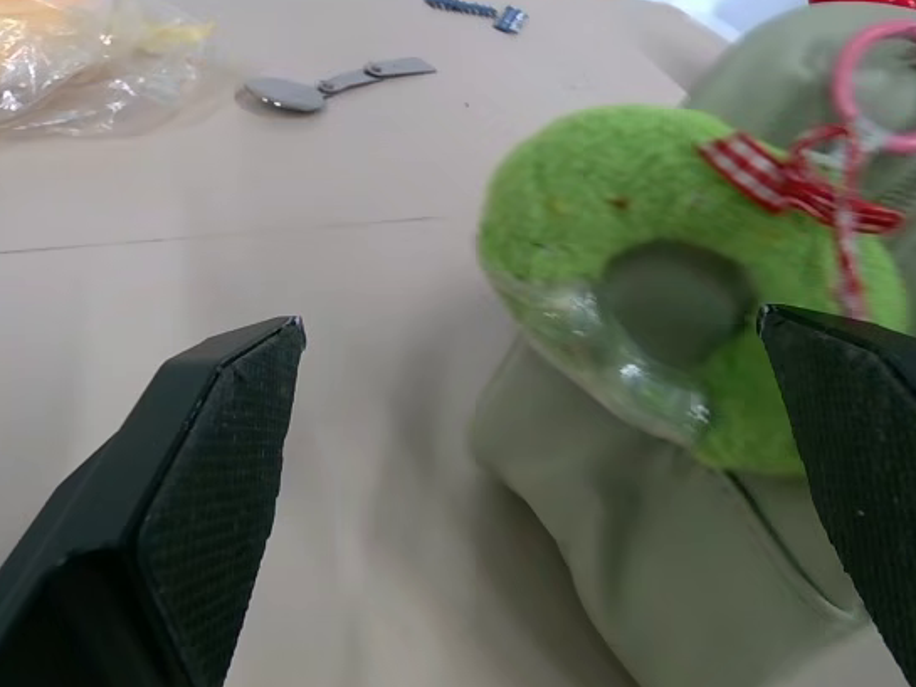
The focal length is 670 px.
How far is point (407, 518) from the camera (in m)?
0.18
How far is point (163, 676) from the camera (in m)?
0.06
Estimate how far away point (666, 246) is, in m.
0.12
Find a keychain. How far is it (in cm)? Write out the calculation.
Location: (678, 298)
Edge pixels: (617, 106), (908, 319)
Apparent size = √((908 - 617)² + (319 - 106)²) = 361 px
True size ≈ 6.2 cm
Distance = focal length · true size / apparent size = 670 · 6.2 / 361 = 11.5 cm
